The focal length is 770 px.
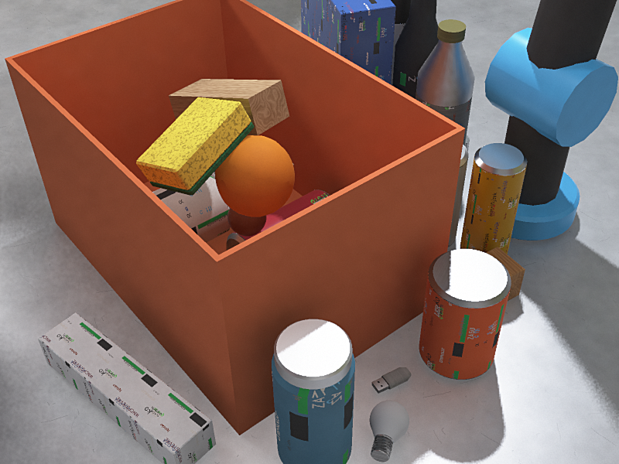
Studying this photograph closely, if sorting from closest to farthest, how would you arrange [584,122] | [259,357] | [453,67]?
1. [259,357]
2. [584,122]
3. [453,67]

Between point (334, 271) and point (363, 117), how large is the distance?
0.192m

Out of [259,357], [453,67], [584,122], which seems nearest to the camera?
[259,357]

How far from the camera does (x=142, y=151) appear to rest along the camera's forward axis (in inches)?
37.17

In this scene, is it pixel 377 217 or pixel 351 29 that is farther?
pixel 351 29

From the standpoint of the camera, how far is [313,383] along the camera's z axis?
57.7cm

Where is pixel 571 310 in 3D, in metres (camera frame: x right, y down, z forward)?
(0.274, 0.082, 0.809)

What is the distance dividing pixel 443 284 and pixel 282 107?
0.238 m

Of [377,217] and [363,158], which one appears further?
[363,158]

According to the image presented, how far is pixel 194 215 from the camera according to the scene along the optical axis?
2.731 feet

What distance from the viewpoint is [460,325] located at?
0.689 meters

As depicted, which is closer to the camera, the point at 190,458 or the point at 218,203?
the point at 190,458

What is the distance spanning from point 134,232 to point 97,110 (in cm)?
24.7

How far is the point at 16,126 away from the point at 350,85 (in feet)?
1.780

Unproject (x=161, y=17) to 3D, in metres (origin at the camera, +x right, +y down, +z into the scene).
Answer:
(-0.165, -0.239, 0.862)

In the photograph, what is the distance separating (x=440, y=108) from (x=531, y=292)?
229 mm

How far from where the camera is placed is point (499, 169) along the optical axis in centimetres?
77.1

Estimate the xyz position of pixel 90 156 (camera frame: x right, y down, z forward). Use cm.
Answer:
(-19.5, -6.7, 69.0)

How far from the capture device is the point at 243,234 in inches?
30.88

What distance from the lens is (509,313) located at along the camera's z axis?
80.7cm

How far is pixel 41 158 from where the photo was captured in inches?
33.04

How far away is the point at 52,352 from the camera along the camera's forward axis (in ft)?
2.400

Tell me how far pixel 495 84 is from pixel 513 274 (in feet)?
0.662
